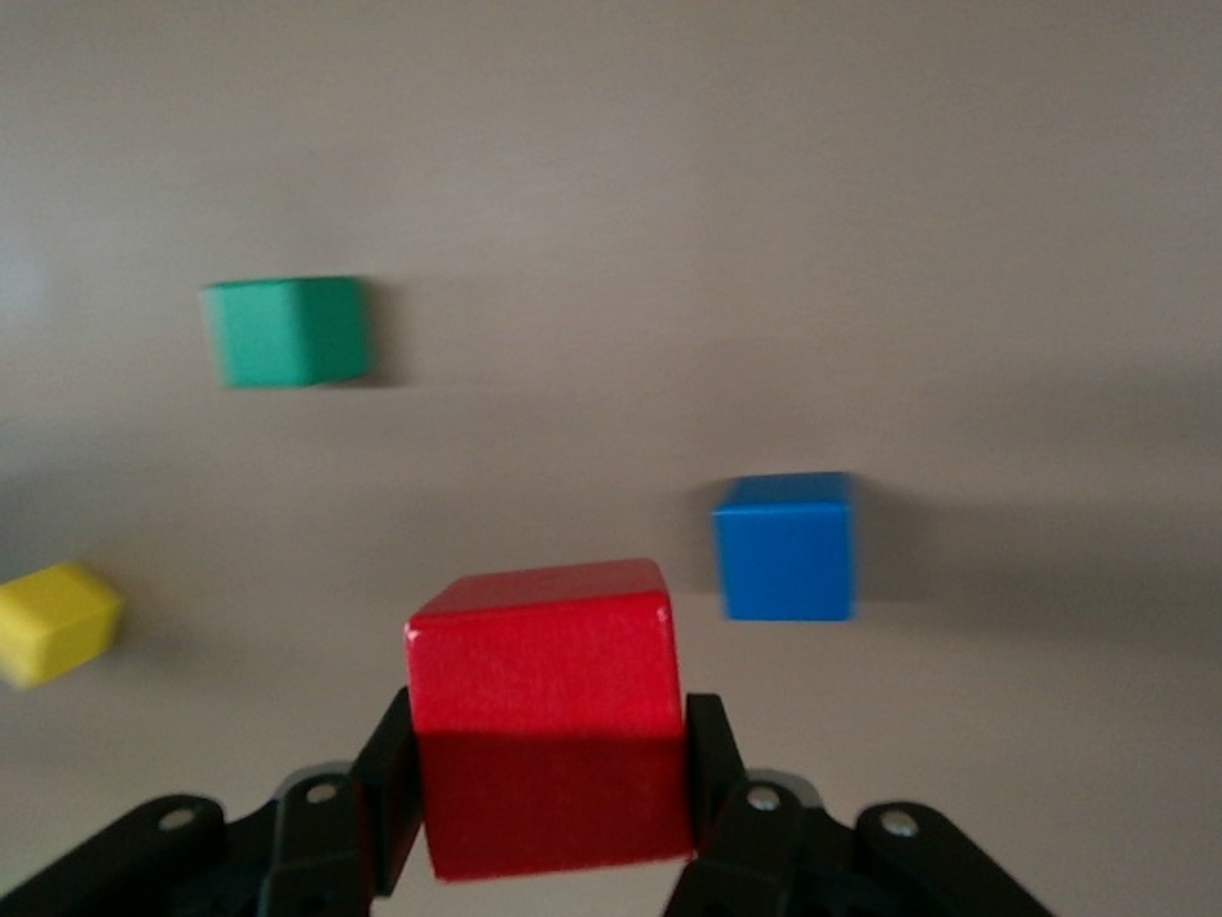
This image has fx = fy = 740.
Q1. Seen from the camera, does reaching the cube located at x=294, y=329 from its right put the hand between the block located at x=541, y=669 and the cube located at x=294, y=329?
A1. yes

Q2. To slide the block located at x=541, y=669 horizontally in the image until it touches the cube located at x=294, y=329, which way does the block located at x=541, y=669 move, right or left?
A2. left

Q3. Adding atmospheric haze in post, where far objects fade toward gray, which of the block located at x=541, y=669 or the cube located at x=294, y=329 would fade more toward gray?
A3. the cube

